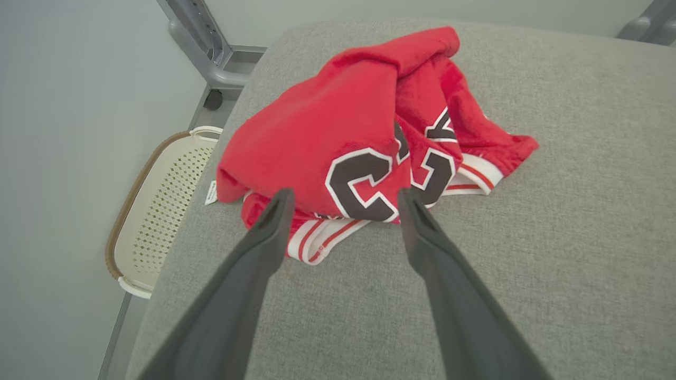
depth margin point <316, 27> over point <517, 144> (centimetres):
16.1
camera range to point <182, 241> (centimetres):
23.6
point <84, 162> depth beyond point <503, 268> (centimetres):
22.2
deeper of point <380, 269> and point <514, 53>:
point <514, 53>
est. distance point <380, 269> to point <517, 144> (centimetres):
13.4
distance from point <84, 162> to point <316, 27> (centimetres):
42.2
